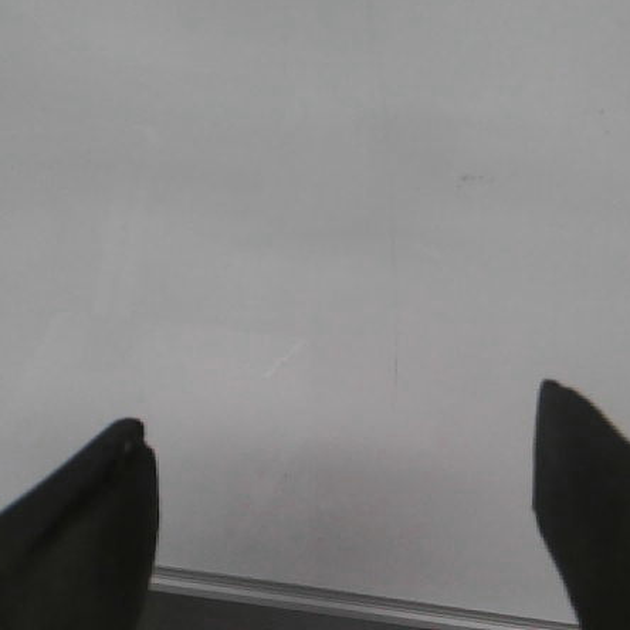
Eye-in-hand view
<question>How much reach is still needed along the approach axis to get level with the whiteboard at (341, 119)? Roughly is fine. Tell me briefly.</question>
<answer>185 mm ahead.</answer>
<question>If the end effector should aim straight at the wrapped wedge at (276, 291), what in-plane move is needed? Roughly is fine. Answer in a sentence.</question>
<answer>I can't tell, because I don't see any wrapped wedge.</answer>
